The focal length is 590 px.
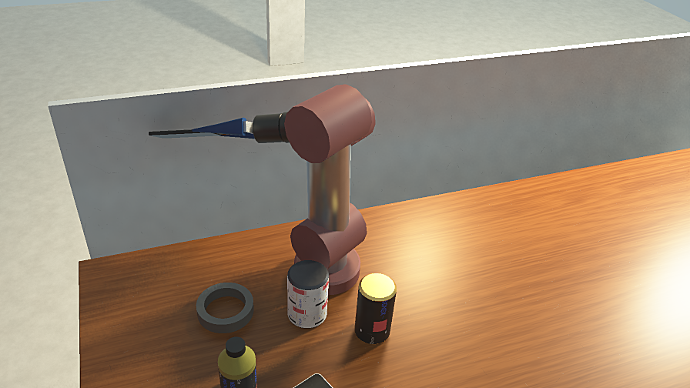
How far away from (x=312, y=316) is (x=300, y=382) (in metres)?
0.125

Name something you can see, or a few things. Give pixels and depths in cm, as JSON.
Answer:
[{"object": "bottle", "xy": [237, 365], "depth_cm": 90.6}, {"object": "can", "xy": [375, 308], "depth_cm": 100.8}, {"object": "phone", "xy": [180, 134], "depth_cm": 126.5}]

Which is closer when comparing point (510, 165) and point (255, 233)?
point (255, 233)

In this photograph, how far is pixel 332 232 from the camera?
1.092 metres

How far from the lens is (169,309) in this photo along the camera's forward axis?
3.642 ft

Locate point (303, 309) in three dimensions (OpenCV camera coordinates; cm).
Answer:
(-7.4, 20.6, 105.6)

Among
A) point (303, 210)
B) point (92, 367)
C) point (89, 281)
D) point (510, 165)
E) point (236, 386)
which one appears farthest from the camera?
point (510, 165)

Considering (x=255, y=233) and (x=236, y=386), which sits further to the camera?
(x=255, y=233)

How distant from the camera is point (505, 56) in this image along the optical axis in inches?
61.45

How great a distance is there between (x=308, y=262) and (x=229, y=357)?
0.238 meters

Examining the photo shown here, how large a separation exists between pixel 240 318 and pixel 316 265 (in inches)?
6.58

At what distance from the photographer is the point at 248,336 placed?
3.512 ft

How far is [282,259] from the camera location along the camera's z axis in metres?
1.232

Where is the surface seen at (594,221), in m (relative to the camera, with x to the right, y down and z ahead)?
(0.588, 0.065, 1.394)

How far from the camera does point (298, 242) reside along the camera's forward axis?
1130 mm

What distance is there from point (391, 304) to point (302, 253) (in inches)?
8.49

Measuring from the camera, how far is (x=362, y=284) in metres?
1.020

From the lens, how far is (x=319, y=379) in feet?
3.270
